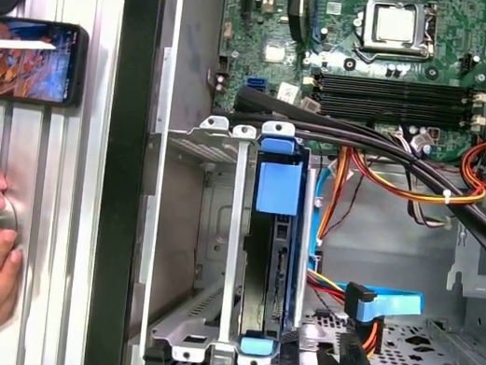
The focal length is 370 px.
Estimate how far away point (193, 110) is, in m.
0.300
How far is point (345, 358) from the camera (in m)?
0.125
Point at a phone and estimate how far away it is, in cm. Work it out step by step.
Location: (42, 52)
Edges: (36, 103), (45, 21)
Apparent span = √((45 - 36)² + (103 - 21)²) = 82 px
Physical span ≈ 7.9 cm
Depth = focal length · physical span / apparent span = 370 · 7.9 / 82 = 35.6 cm
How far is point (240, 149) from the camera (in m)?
0.198
